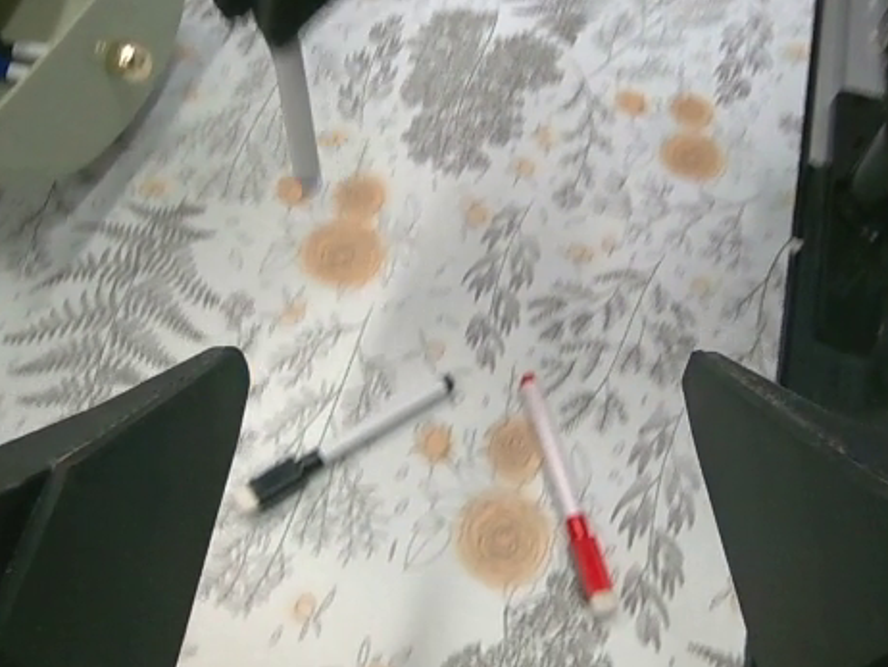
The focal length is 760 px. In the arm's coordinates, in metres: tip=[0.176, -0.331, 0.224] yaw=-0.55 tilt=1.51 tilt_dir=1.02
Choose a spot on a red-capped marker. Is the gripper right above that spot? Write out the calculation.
Red-capped marker: at (587, 552)
Going straight down, the gripper lands at: (445, 609)
Error right in the image ≈ 0.058 m
Error up in the image ≈ 0.019 m
Image right, in the arm's axes = (cos(yaw), sin(yaw)) = (cos(-0.55), sin(-0.55)) = (0.853, -0.523)
Image up, in the arm's axes = (-sin(yaw), cos(yaw)) = (0.523, 0.853)
Move = error right × image right + error up × image up = 0.058 × (0.853, -0.523) + 0.019 × (0.523, 0.853) = (0.059, -0.014) m
Goal = tip + move = (0.176, -0.331) + (0.059, -0.014) = (0.235, -0.345) m
Distance to move = √(0.059² + (-0.014)²) = 0.061 m
Lined up (within 0.02 m)? 0.061 ≥ 0.02, so no
